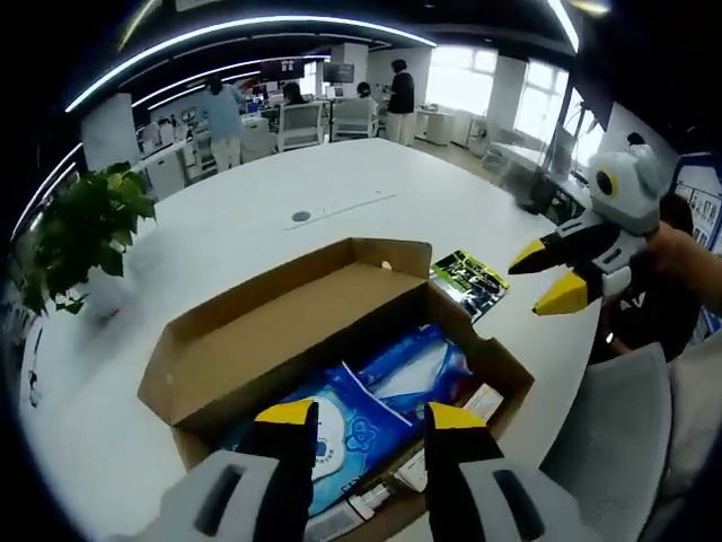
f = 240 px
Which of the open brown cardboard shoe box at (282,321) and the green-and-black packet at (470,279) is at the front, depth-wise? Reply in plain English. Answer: Depth-wise, of the open brown cardboard shoe box at (282,321) and the green-and-black packet at (470,279), the nearer is the open brown cardboard shoe box.
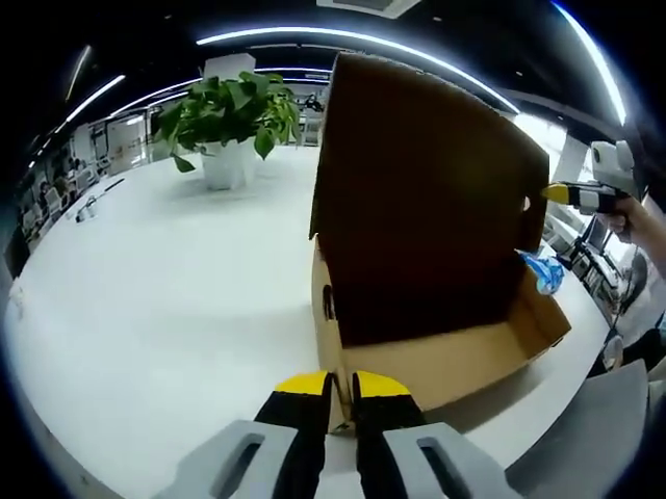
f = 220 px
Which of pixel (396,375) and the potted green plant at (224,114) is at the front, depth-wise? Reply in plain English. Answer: Depth-wise, of pixel (396,375) and the potted green plant at (224,114), the nearer is pixel (396,375).
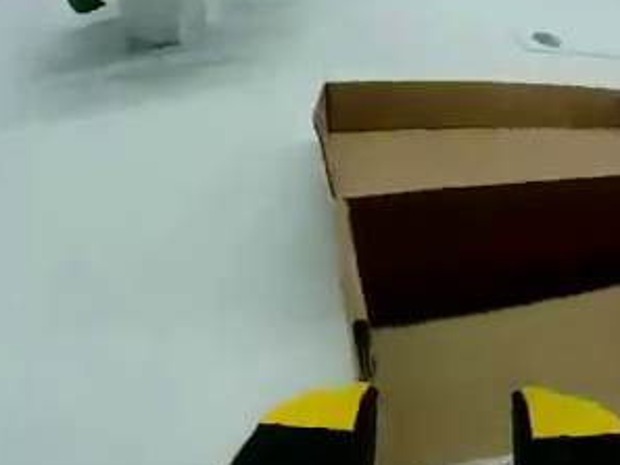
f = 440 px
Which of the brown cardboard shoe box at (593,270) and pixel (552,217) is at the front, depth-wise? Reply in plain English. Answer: Depth-wise, of the brown cardboard shoe box at (593,270) and pixel (552,217), the nearer is pixel (552,217).
